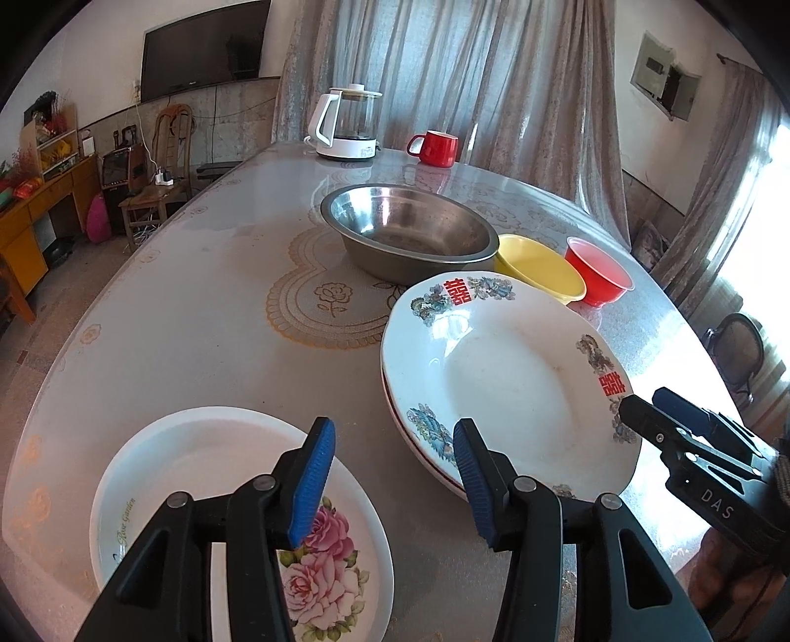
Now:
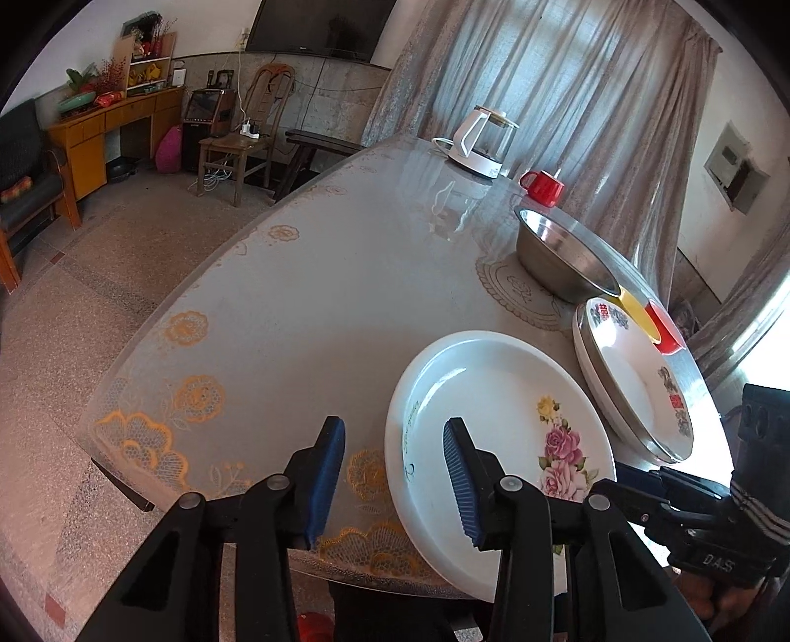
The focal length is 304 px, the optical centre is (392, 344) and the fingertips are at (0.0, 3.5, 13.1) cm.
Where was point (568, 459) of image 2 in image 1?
[333, 551]
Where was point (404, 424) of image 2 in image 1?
[111, 523]
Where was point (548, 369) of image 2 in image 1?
[267, 434]
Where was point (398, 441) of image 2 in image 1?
[95, 539]
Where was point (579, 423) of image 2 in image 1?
[340, 505]
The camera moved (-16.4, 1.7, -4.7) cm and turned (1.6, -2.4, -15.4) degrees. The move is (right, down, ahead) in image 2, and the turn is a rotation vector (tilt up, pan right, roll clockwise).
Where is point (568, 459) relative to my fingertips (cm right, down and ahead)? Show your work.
In image 1: (333, 551)
Lens distortion: too large to triangulate
Estimated depth ≈ 16.0 cm
Right of the camera ≈ 11.2 cm
Down from the camera ≈ 7.3 cm
Offset = (right, down, depth) - fingertips = (11.2, 7.3, 16.0) - (0.0, 3.5, 13.1) = (11.2, 3.8, 2.9) cm
Would the fingertips close on that exact spot? no
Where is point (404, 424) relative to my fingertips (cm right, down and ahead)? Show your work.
In image 1: (111, 523)
Lens distortion: too large to triangulate
Estimated depth ≈ 12.4 cm
Right of the camera = (x - centre x) * depth / focal length = (404 - 392) * 12.4 / 304 = 0.5 cm
Down from the camera = (y - centre y) * depth / focal length = (424 - 344) * 12.4 / 304 = 3.3 cm
Offset = (right, down, depth) - fingertips = (0.5, 3.3, 12.4) - (0.0, 3.5, 13.1) = (0.5, -0.2, -0.7) cm
Would the fingertips close on that exact spot? yes
